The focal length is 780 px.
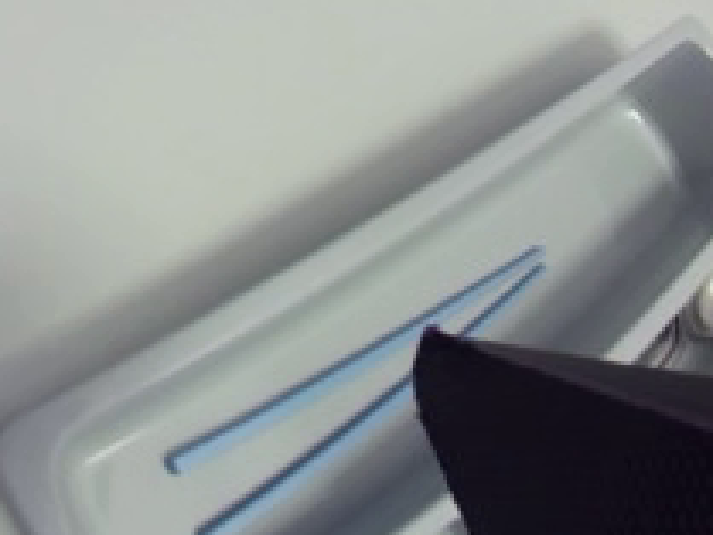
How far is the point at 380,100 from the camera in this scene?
0.313m

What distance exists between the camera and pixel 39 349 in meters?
0.223

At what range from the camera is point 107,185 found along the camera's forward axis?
24.8 cm

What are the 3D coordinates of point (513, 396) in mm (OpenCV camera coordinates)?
(18, 15, 86)

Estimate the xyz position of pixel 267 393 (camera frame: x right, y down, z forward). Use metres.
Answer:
(-0.028, 0.042, 0.252)

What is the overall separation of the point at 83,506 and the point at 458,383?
0.157 m

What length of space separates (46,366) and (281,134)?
0.122 metres

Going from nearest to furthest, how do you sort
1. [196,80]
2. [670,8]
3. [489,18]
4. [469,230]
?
[196,80] < [469,230] < [489,18] < [670,8]

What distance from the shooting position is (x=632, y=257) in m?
0.353

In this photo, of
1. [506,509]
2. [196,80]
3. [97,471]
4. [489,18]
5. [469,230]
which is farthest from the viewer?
[489,18]

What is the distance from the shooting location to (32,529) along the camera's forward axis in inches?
7.11

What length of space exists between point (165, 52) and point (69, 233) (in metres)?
0.081

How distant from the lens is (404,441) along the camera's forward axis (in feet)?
0.887

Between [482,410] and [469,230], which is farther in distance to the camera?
[469,230]

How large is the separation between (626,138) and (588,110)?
0.345ft

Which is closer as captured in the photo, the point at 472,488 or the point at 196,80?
the point at 472,488

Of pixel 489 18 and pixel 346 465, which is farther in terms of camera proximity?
pixel 489 18

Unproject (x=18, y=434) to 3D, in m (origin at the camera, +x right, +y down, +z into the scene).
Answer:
(-0.084, 0.045, 0.184)

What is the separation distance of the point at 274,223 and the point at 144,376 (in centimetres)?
9.1

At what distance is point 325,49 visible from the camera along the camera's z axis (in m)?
0.308

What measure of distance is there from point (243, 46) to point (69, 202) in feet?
0.317

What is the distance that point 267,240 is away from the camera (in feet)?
0.887

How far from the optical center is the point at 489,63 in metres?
0.351
